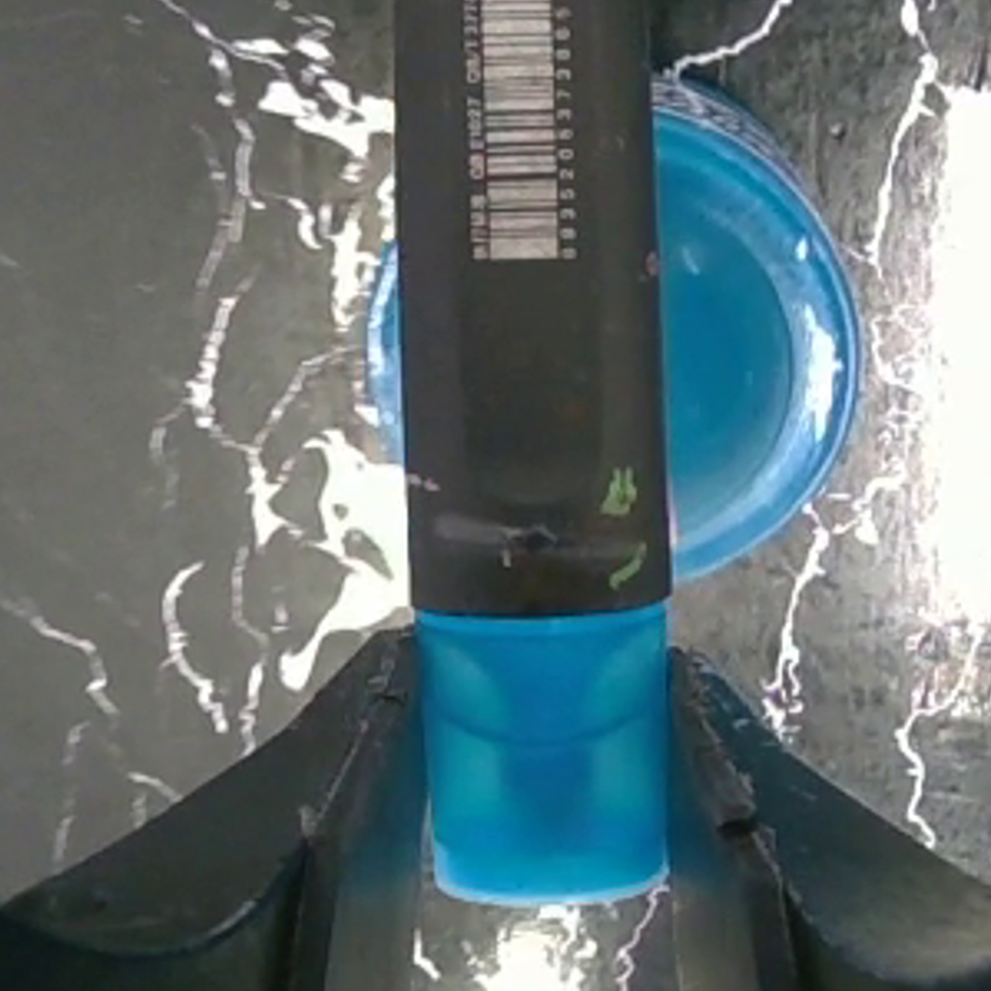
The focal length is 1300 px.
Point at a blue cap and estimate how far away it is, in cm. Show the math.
Position in the image: (541, 707)
Edge pixels: (541, 619), (553, 901)
Size in the image = √((553 - 541)² + (901 - 619)²) = 282 px
Physical size ≈ 3.0 cm
Depth = focal length × physical size / size in the image = 1300 × 3.0 / 282 = 13.8 cm
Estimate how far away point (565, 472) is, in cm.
12.6
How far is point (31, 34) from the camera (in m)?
0.227
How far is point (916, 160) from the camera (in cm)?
22.2
